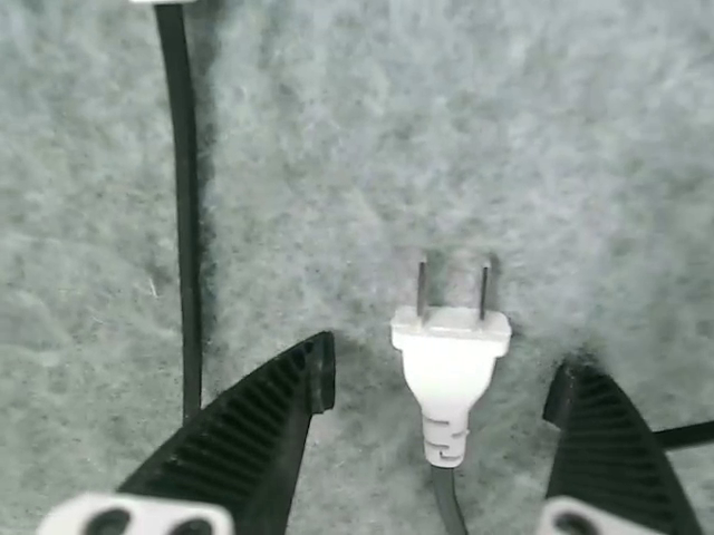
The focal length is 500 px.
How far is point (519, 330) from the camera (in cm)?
10.9
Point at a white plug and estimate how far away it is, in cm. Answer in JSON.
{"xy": [450, 346], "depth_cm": 10.7}
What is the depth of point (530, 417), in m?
0.118
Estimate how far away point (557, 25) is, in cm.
8.3
